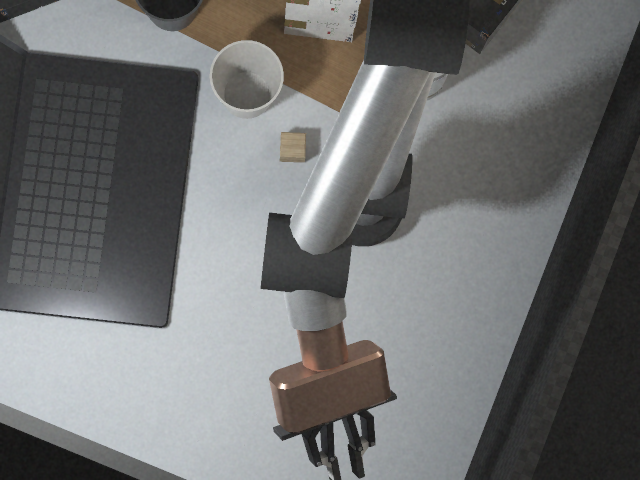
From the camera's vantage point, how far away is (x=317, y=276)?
149.9cm

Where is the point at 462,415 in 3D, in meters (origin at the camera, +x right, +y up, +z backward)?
(0.177, -0.219, -1.911)

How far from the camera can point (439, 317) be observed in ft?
6.34

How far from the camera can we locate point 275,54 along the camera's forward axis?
189.0 cm

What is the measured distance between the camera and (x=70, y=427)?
1.89 m

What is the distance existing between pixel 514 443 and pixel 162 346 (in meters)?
0.50

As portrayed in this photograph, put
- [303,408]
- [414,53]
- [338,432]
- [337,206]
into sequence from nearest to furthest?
[414,53], [337,206], [303,408], [338,432]

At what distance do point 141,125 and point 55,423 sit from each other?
0.39 m

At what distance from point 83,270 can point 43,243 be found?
0.06 metres

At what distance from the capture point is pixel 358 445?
63.48 inches

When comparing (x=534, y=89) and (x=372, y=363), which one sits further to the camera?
(x=534, y=89)

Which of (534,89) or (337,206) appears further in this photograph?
(534,89)

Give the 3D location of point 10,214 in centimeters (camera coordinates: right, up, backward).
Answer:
(-38.7, 3.2, -191.7)

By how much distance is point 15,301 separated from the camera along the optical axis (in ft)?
6.23

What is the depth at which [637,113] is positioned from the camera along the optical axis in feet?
5.56

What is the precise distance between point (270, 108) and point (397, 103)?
1.951 feet

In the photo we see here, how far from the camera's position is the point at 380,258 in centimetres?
194.1

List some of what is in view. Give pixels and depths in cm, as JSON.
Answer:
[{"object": "block", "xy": [292, 147], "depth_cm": 192.7}]
